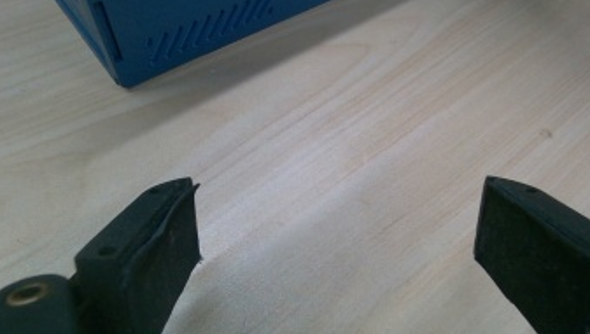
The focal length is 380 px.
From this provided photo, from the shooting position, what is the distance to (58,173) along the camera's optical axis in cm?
13.4

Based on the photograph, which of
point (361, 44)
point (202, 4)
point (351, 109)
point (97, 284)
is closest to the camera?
point (97, 284)

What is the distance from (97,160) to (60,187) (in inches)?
0.60

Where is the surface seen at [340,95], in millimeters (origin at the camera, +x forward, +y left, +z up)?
(170, -20, 32)

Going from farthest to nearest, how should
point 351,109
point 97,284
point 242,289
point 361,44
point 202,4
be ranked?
point 361,44 → point 351,109 → point 202,4 → point 242,289 → point 97,284

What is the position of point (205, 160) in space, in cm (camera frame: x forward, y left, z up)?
(14.5, 3.4, 0.3)

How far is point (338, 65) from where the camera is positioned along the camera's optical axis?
0.587ft

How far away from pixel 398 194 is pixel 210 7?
104mm

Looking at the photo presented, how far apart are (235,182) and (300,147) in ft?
0.10

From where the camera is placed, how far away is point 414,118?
0.17m

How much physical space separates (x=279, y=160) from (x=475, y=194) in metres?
0.08

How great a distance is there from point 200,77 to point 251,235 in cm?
7.4

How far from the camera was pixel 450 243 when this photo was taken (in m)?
0.14

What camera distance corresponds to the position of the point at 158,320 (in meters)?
0.07

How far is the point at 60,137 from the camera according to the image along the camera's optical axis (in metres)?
0.14

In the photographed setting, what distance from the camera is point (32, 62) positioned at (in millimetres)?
155

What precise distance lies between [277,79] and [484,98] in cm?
10.0

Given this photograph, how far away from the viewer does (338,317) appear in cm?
12.4

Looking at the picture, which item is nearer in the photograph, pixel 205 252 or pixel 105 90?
pixel 205 252

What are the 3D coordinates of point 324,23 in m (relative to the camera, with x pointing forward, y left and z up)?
(0.191, -0.015, 0.072)

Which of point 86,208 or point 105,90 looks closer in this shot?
point 86,208

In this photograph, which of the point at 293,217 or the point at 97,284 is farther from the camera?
the point at 293,217

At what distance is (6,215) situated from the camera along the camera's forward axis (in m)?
0.12
